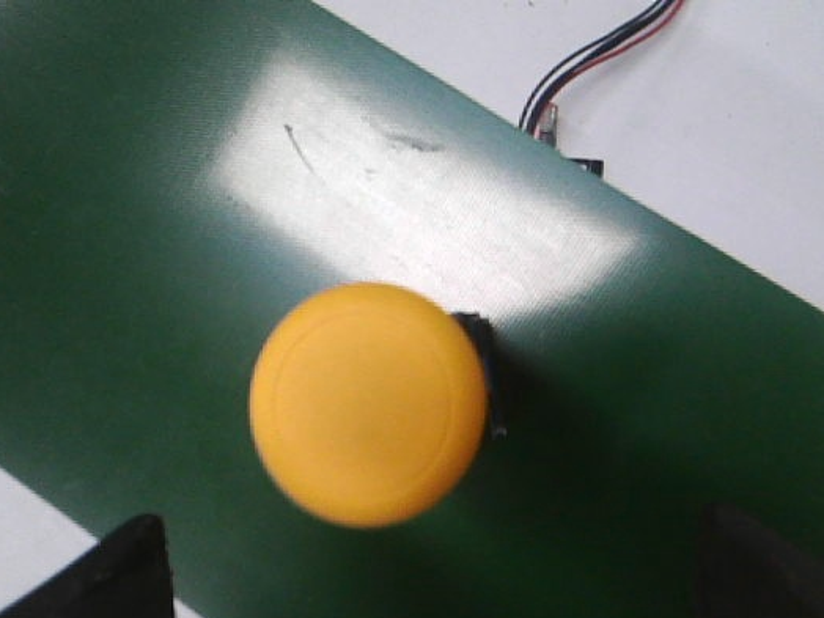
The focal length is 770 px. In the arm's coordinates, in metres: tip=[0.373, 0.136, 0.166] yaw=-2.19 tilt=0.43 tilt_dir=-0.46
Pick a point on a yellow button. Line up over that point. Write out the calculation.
Yellow button: at (368, 392)
Where the gripper would land: (469, 507)
Gap right in the picture ≈ -0.009 m
Gap up in the picture ≈ 0.027 m
Picture right, in the arm's axes = (cos(yaw), sin(yaw)) = (cos(-2.19), sin(-2.19)) = (-0.580, -0.814)
Picture up, in the arm's axes = (-sin(yaw), cos(yaw)) = (0.814, -0.580)
Move = gap right × picture right + gap up × picture up = -0.009 × (-0.580, -0.814) + 0.027 × (0.814, -0.580) = (0.027, -0.008) m
Goal = tip + move = (0.373, 0.136) + (0.027, -0.008) = (0.400, 0.128) m
Distance to move = √(0.027² + (-0.008)²) = 0.028 m
Lined up before the move (within 0.02 m)? 0.028 ≥ 0.02, so no
